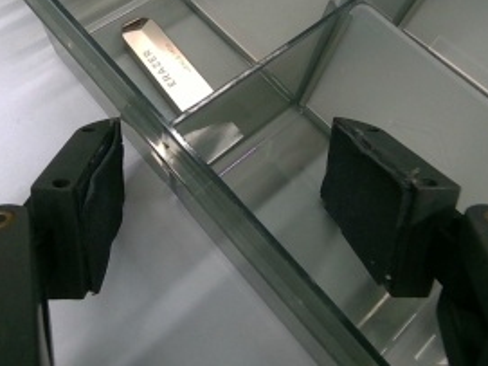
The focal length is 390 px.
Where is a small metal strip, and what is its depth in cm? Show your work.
Pixel: (184, 87)
Edges: (150, 73), (179, 49)
Span in the image = sqrt((179 - 150)^2 + (73 - 49)^2) = 38 px
Real span ≈ 1.2 cm
Distance = focal length * real span / span in the image = 390 * 1.2 / 38 = 12.3 cm
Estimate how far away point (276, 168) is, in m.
0.11
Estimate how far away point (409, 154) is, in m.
0.07
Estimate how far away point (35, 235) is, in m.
0.06
